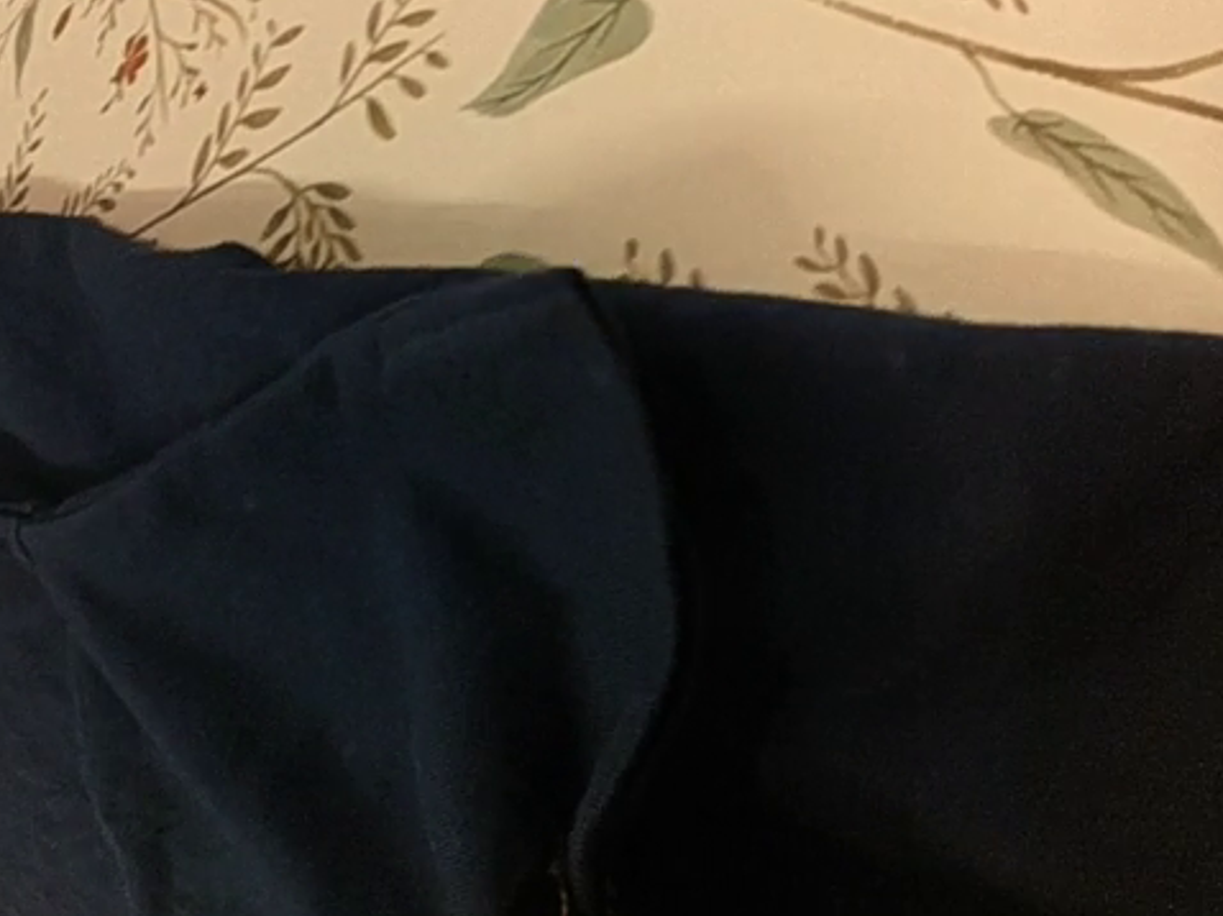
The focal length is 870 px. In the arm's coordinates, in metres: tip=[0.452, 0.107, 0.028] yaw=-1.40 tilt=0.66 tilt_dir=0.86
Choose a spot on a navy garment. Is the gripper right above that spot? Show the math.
Navy garment: at (922, 671)
Going straight down, the gripper lands at: (634, 822)
Offset right in the picture ≈ 0.035 m
Offset up in the picture ≈ 0.022 m
Picture right, in the arm's axes = (cos(yaw), sin(yaw)) = (cos(-1.40), sin(-1.40)) = (0.170, -0.985)
Picture up, in the arm's axes = (-sin(yaw), cos(yaw)) = (0.985, 0.170)
Move = offset right × picture right + offset up × picture up = 0.035 × (0.170, -0.985) + 0.022 × (0.985, 0.170) = (0.028, -0.031) m
Target = tip + move = (0.452, 0.107) + (0.028, -0.031) = (0.480, 0.076) m
Length of the move = √(0.028² + (-0.031)²) = 0.042 m
Lined up (within 0.02 m)? 0.042 ≥ 0.02, so no
